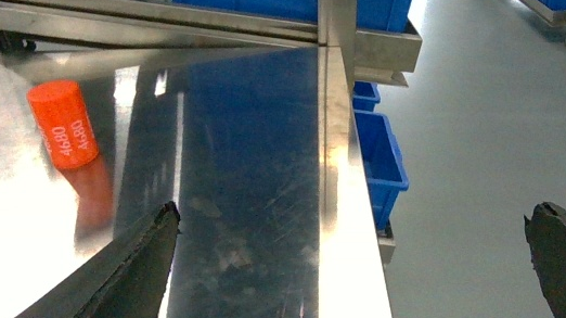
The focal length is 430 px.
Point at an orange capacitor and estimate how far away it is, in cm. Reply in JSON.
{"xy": [63, 123], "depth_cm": 42.6}
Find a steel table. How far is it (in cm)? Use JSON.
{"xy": [251, 173], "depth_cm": 44.7}
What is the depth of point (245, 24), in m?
0.781
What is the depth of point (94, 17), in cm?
75.1
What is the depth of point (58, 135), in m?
0.430
